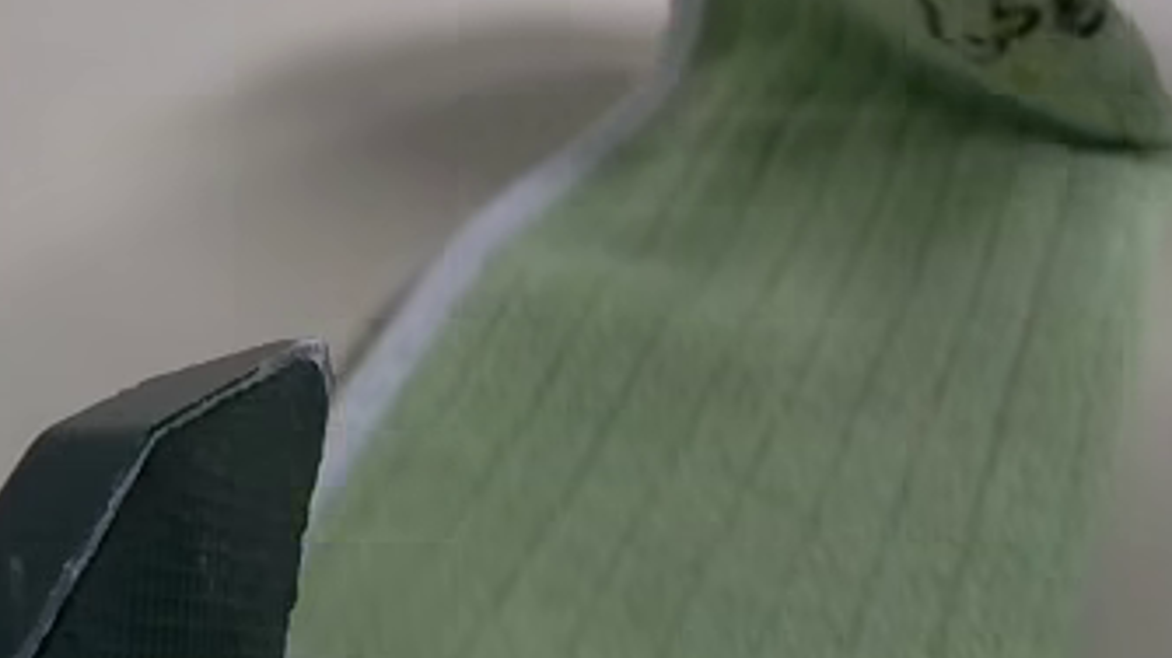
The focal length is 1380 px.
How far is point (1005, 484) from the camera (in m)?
0.227
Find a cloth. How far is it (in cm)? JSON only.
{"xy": [753, 575], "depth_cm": 20.5}
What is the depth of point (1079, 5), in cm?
28.4
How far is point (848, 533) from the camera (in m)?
0.213
